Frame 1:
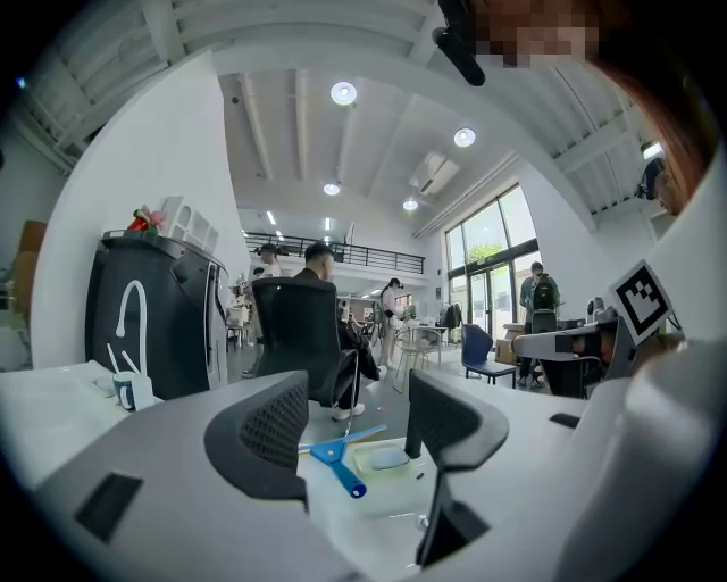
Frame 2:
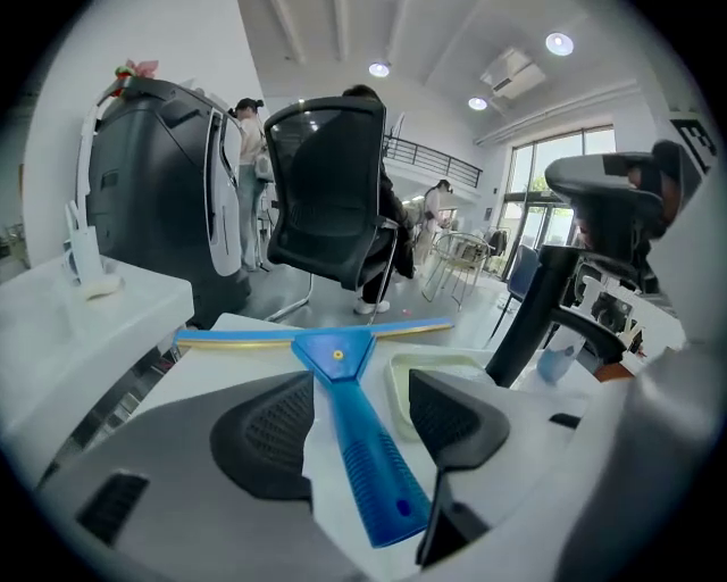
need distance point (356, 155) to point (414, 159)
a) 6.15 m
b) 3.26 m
a
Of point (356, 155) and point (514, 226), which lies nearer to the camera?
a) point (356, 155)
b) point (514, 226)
a
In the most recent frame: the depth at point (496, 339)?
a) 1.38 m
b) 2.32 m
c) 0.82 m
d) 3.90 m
a
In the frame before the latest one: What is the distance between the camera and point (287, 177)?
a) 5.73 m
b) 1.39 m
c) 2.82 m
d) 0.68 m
a
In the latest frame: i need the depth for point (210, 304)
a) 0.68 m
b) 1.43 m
a
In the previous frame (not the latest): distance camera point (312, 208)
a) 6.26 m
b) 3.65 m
a
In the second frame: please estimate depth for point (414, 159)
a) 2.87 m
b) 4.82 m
b
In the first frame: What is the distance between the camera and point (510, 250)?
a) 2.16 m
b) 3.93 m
b
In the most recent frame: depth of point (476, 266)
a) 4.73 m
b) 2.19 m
b
